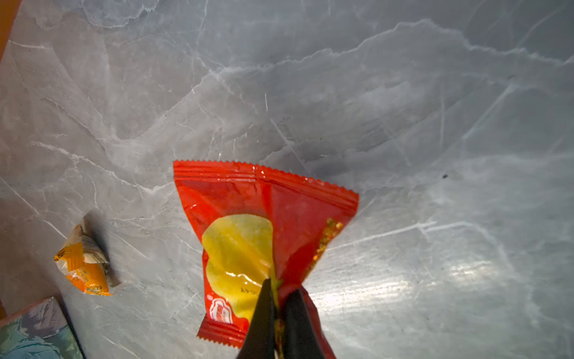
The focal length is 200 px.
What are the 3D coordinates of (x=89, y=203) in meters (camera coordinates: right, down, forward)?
(-0.251, 0.034, 0.264)

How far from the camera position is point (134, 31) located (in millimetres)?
189

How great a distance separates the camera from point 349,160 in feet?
0.43

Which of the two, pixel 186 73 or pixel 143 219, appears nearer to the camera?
pixel 186 73

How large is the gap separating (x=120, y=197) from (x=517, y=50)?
0.34 metres

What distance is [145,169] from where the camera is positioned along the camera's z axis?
0.21 metres

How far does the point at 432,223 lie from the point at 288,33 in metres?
0.14

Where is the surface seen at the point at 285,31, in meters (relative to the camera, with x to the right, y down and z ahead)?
(0.004, -0.089, 0.134)

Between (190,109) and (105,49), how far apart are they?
0.423 ft

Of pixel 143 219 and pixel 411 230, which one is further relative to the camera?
pixel 143 219

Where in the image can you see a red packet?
(248,217)

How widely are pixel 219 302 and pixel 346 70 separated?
0.468 ft

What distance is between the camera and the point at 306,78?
0.13 meters

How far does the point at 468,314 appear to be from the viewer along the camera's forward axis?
116mm

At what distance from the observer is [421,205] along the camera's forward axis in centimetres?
11.8

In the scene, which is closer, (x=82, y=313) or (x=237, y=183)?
(x=237, y=183)

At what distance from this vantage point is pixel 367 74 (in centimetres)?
11.9

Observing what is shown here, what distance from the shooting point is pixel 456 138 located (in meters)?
0.11
